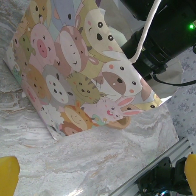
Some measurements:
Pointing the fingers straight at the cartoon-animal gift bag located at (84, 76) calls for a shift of 2.0cm left and 1.2cm up.
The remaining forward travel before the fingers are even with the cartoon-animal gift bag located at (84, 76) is 12.8cm.
